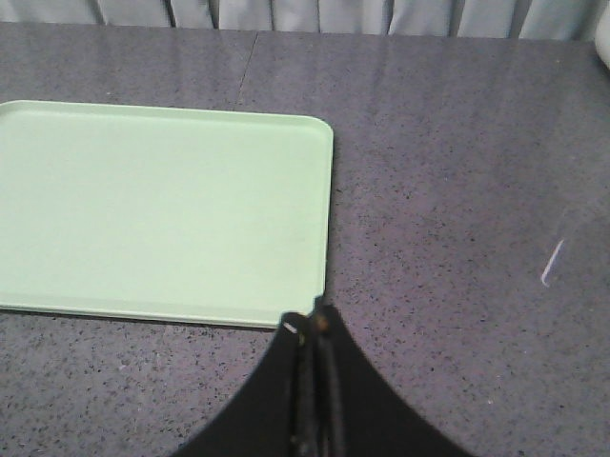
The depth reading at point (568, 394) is 30 cm.
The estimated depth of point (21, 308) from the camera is 34 cm.
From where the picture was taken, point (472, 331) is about 33 cm away.
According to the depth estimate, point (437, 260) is 38 cm from the camera.
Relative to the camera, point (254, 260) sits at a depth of 37 cm.
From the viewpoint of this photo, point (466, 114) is 53 cm away.
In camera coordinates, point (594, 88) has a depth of 58 cm.
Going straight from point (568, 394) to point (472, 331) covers 7 cm.
